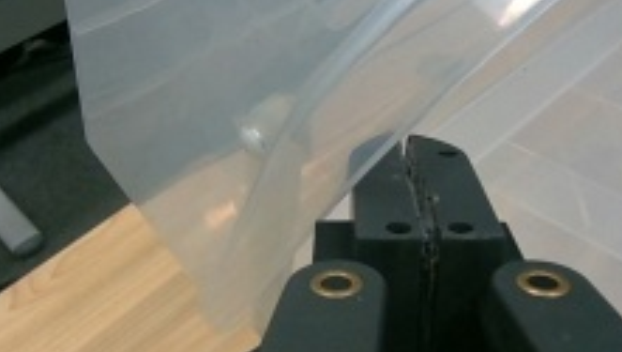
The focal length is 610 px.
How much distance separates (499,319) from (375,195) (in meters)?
0.032

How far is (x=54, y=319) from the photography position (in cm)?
37.2

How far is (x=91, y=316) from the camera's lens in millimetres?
370

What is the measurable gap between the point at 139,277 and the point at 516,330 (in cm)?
34.8

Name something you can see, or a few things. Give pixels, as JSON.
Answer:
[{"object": "clear plastic wall", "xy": [229, 71]}]

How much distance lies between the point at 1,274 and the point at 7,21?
2.002 ft

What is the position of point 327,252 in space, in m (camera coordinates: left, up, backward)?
(-0.003, -0.012, -0.095)

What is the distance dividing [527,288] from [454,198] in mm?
24

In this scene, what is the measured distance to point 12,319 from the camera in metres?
0.377

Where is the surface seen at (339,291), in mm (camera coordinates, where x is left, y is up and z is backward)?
(-4, -15, -80)

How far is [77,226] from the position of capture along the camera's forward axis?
1.414 m

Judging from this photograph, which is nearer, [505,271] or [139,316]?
[505,271]

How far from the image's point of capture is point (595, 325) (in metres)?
0.066

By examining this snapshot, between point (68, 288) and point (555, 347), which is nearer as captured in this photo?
point (555, 347)

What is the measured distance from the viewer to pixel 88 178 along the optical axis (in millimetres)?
1531

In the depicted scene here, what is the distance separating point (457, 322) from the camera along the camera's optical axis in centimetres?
8.6

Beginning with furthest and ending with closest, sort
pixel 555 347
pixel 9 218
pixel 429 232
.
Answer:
pixel 9 218 > pixel 429 232 > pixel 555 347

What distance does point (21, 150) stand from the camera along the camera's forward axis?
1659 millimetres
